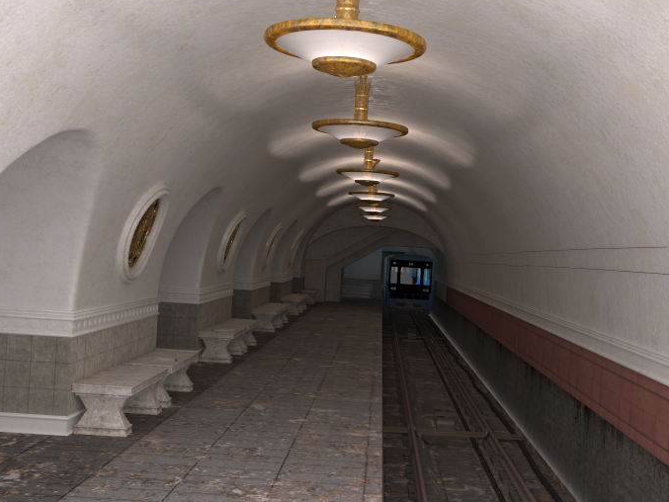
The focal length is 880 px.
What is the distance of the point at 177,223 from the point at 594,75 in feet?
23.0

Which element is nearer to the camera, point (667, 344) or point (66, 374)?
point (667, 344)

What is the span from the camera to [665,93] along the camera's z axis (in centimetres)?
568

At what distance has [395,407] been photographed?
17291mm

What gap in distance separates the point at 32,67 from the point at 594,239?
6275 mm

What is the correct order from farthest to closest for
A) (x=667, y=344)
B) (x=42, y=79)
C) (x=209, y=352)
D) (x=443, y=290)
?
(x=443, y=290) → (x=209, y=352) → (x=667, y=344) → (x=42, y=79)

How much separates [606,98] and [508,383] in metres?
11.4

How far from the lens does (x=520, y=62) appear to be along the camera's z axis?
7465 millimetres

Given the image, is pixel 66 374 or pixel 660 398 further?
pixel 66 374

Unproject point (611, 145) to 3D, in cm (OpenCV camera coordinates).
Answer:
(237, -90, 742)

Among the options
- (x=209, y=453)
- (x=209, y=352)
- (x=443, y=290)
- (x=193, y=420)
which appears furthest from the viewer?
(x=443, y=290)

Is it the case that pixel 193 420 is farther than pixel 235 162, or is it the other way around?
pixel 235 162

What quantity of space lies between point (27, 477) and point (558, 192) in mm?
6500

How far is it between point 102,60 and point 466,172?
9.52 meters

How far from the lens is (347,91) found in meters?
11.0

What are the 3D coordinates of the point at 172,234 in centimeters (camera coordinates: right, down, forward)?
(-221, -22, 1209)

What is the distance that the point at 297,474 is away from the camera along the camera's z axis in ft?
25.2

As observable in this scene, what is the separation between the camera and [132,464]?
7.74 metres

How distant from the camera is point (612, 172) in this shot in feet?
25.8

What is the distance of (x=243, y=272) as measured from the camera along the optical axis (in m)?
20.8

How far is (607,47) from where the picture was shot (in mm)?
5877

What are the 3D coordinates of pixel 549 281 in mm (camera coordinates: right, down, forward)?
(3184, 446, 12837)

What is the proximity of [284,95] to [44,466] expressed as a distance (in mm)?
5106
